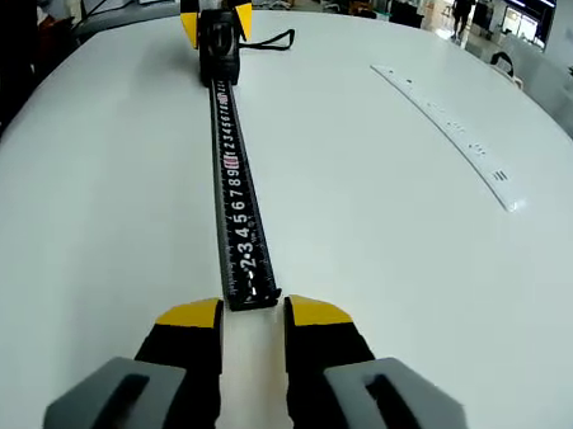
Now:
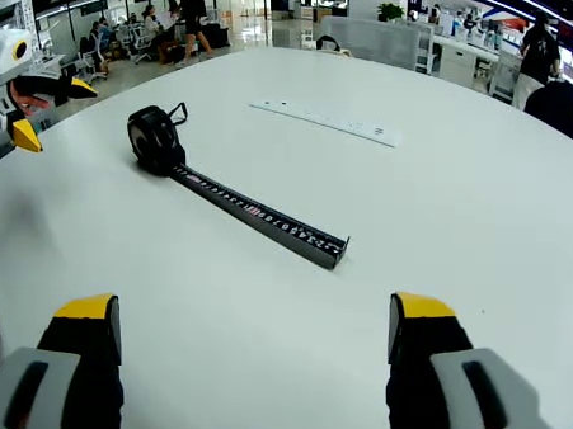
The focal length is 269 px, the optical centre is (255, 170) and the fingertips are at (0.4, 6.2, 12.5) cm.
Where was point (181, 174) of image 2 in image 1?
[216, 89]
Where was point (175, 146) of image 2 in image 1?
[230, 59]
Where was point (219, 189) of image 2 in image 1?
[230, 120]
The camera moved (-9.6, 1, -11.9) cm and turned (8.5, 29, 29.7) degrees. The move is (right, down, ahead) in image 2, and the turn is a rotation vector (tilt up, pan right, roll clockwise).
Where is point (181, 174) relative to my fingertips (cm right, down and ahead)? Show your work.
Match in image 1: (216, 89)
Lens distortion: small
Without the rotation = (216, 89) rotated by (-8.5, -29, -29.7) degrees = (24, 192)
Shift in x = 24 - 181 = -157 px
Pixels from centre = 24 - 255 = -231 px
Depth = (focal length · move right - pixels from centre · move ahead) / shift = (269 · (-9.6) - (-231) · (-11.9)) / (-157) = (-2582.4 - 2748.9) / (-157) = -5331.3 / (-157) = 34.0 cm
Right of the camera ≈ -9.7 cm
Down from the camera ≈ 0.5 cm
Offset = (right, down, depth) - fingertips = (-9.7, 0.5, 34.0) - (0.4, 6.2, 12.5) = (-10.1, -5.7, 21.5) cm
Is that point where the fingertips would close? no
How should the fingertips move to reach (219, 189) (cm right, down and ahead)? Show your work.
Match in image 1: (230, 120)
Lens distortion: small
Without the rotation = (230, 120) rotated by (-8.5, -29, -29.7) degrees = (63, 216)
Shift in x = 63 - 219 = -156 px
Pixels from centre = 63 - 255 = -192 px
Depth = (focal length · move right - pixels from centre · move ahead) / shift = (269 · (-9.6) - (-192) · (-11.9)) / (-156) = (-2582.4 - 2284.8) / (-156) = -4867.2 / (-156) = 31.2 cm
Right of the camera = (x - centre x) · depth / focal length = (219 - 255) · 31.2 / 269 = -4.2 cm
Down from the camera = (y - centre y) · depth / focal length = (189 - 170) · 31.2 / 269 = 2.2 cm
Offset = (right, down, depth) - fingertips = (-4.2, 2.2, 31.2) - (0.4, 6.2, 12.5) = (-4.6, -4.0, 18.7) cm
Is that point where the fingertips would close? no
